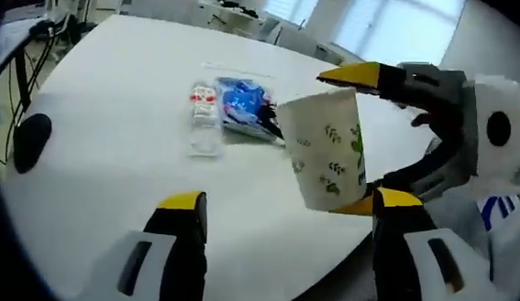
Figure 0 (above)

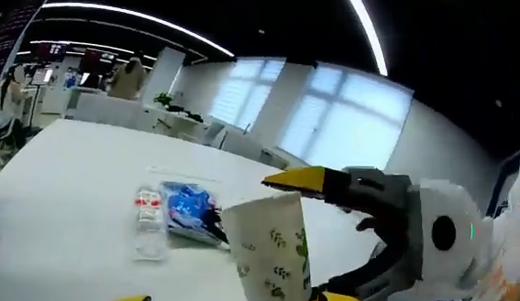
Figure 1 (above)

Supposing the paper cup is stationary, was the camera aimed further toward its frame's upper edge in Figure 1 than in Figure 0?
Yes
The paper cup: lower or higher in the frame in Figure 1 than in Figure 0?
Lower
